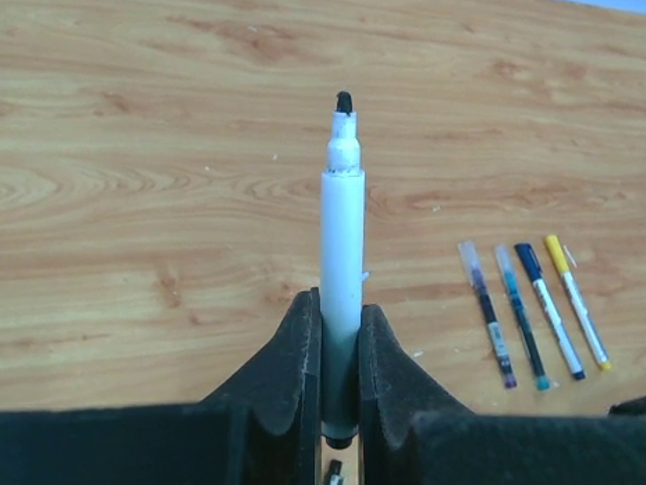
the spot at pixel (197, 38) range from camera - 54.7 cm
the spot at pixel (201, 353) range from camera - 40.9 cm
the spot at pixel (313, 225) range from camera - 48.7 cm
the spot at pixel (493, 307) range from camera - 50.2 cm
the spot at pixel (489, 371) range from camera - 47.0 cm
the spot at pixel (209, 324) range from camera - 42.1 cm
